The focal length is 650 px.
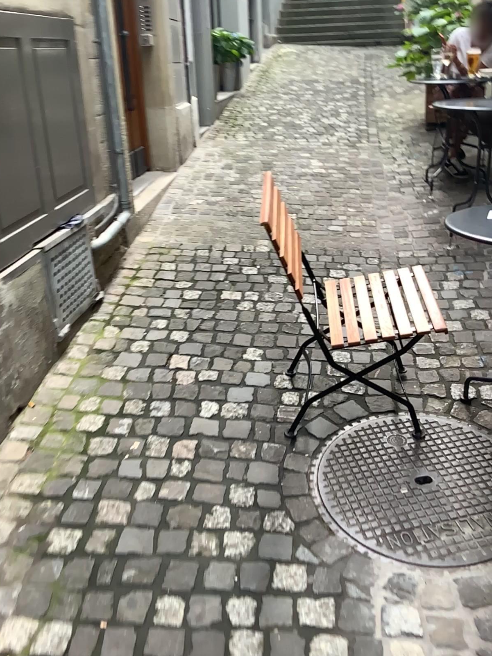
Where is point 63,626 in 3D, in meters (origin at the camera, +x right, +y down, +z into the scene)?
(-0.46, 0.75, 1.68)

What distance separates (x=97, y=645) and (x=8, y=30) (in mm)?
2068

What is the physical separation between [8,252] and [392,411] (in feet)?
5.00

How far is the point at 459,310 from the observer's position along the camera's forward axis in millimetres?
3011

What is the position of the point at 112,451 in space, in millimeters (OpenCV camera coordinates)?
(-455, 422, 2265)

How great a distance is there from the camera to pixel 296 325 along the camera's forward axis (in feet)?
9.80

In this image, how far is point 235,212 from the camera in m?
4.30

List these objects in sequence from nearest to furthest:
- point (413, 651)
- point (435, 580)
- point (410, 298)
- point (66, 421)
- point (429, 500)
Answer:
point (413, 651)
point (435, 580)
point (429, 500)
point (410, 298)
point (66, 421)

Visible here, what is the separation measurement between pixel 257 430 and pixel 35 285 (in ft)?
3.32

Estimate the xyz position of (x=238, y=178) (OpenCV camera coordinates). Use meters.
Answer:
(-0.05, -1.12, 4.84)

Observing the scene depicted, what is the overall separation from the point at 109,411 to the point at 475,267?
209cm

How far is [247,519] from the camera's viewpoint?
2008 millimetres

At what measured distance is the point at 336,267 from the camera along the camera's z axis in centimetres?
362

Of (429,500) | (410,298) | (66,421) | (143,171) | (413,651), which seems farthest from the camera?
(143,171)

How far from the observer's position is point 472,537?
1.90 meters

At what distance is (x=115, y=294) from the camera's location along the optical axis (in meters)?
3.28

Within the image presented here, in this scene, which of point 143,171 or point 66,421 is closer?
point 66,421

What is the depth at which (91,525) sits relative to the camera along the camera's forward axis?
1.97 metres

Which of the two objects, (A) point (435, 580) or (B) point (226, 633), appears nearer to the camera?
(B) point (226, 633)

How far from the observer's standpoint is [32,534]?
6.37ft

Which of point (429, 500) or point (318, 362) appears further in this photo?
point (318, 362)

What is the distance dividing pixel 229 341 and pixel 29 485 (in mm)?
1080

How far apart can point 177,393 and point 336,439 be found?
651mm
